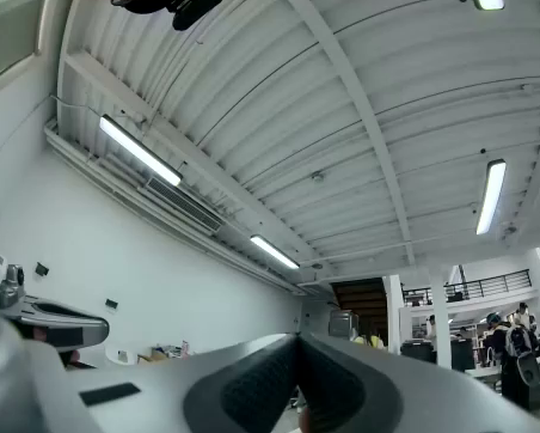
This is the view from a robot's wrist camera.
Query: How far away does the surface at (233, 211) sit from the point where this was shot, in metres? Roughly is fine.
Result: Depth: 2.9 metres.
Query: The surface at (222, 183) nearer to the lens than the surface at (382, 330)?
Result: Yes
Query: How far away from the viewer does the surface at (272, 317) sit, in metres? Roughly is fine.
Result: Close to 4.2 metres.
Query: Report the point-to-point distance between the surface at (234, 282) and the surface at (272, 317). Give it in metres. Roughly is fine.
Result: Roughly 1.5 metres in a straight line.
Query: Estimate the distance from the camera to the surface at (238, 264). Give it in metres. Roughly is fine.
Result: I'd estimate 3.8 metres.
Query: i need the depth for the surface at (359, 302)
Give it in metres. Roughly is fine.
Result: Approximately 3.9 metres.
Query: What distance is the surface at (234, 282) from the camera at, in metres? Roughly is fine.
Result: I'd say 3.8 metres.
